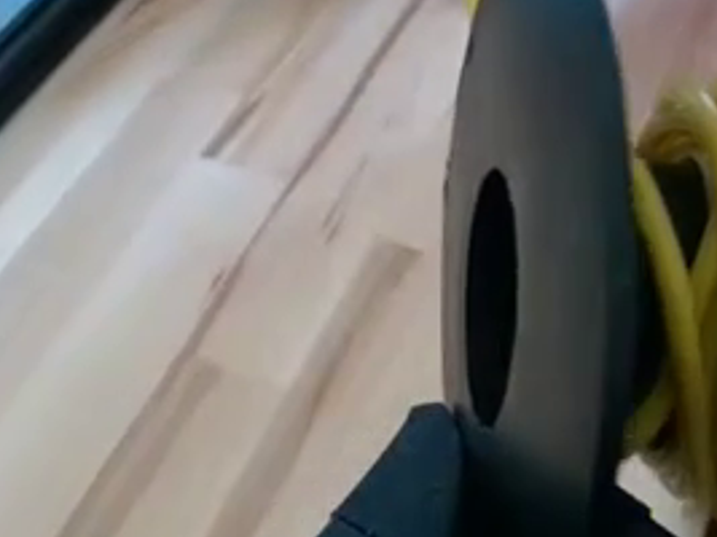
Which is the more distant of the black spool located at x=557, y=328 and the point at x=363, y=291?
The point at x=363, y=291 lies farther out.
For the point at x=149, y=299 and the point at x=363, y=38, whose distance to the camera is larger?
Looks like the point at x=363, y=38.
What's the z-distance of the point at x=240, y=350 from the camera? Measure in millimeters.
That's 301 millimeters.
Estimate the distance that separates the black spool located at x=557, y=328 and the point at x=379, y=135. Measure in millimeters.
About 290 millimeters, straight-line.
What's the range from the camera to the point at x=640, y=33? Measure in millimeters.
It's roughly 381 millimeters from the lens.
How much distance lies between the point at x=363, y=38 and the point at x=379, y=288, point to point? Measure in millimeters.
143 millimeters or so.
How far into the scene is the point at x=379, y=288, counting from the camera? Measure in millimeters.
The depth is 311 millimeters.
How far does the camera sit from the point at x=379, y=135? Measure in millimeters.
It's about 360 millimeters away.
